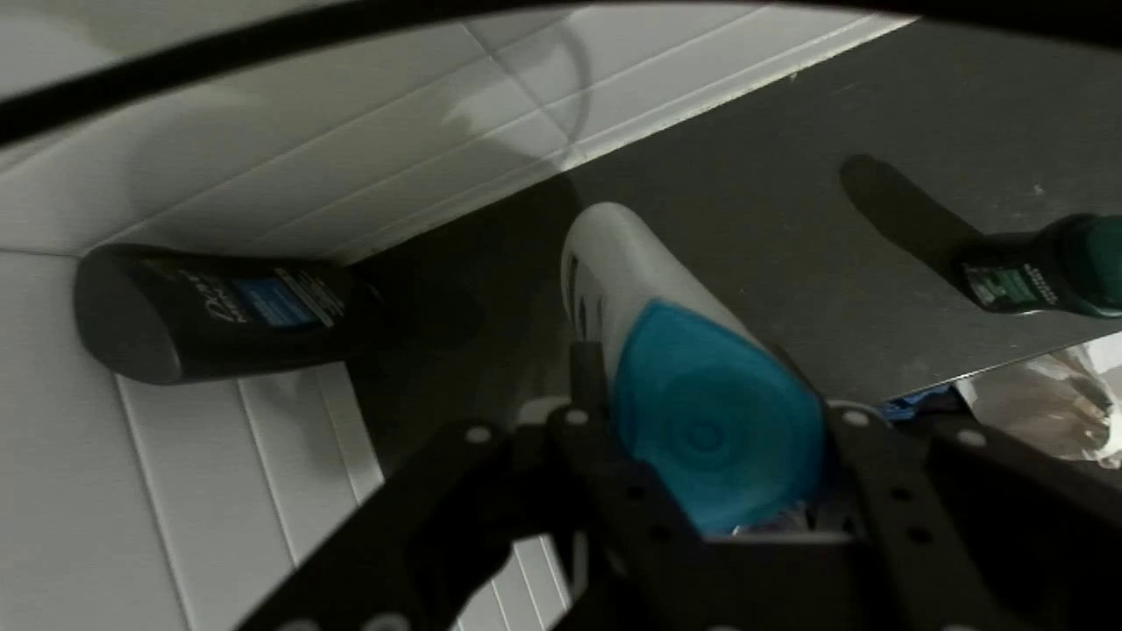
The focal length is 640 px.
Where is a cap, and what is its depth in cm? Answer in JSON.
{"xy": [709, 429], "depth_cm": 13.4}
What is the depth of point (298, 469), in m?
0.41
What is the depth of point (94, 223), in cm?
28.9
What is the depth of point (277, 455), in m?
0.40
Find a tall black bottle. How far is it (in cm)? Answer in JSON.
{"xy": [237, 307], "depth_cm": 34.8}
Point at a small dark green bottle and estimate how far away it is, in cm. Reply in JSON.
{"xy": [1026, 272], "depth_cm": 30.1}
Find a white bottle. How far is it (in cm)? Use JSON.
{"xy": [635, 264], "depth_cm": 19.0}
